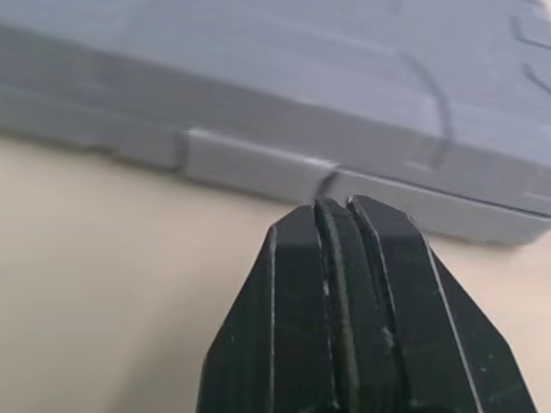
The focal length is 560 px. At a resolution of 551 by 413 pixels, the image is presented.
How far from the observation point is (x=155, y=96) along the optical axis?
0.137 m

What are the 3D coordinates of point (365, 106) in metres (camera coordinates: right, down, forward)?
(0.022, -0.025, 0.137)

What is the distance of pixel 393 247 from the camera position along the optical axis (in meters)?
0.073

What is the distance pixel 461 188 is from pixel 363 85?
1.61 inches

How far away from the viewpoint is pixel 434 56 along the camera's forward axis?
15.8cm

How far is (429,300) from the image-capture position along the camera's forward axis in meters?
0.066

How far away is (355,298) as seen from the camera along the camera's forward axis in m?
0.065

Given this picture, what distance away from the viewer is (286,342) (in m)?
0.062

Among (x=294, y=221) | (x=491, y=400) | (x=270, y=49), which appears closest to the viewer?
(x=491, y=400)

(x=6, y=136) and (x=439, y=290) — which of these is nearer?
(x=439, y=290)

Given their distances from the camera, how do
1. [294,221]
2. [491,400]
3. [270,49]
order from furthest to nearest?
[270,49], [294,221], [491,400]

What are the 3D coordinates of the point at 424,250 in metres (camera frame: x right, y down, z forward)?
(0.019, 0.006, 0.073)

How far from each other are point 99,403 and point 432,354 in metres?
0.088

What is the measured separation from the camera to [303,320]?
64 millimetres

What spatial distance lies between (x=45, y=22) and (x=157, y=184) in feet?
0.161

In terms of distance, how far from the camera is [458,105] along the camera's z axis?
0.478 ft

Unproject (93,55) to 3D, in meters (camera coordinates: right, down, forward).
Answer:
(-0.042, -0.035, 0.129)

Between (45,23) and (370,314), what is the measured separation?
0.343 feet

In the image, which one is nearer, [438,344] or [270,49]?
[438,344]

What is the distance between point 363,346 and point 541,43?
0.520 ft

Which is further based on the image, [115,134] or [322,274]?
[115,134]

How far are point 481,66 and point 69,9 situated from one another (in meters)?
0.114

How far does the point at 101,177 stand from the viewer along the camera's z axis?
15.0 centimetres
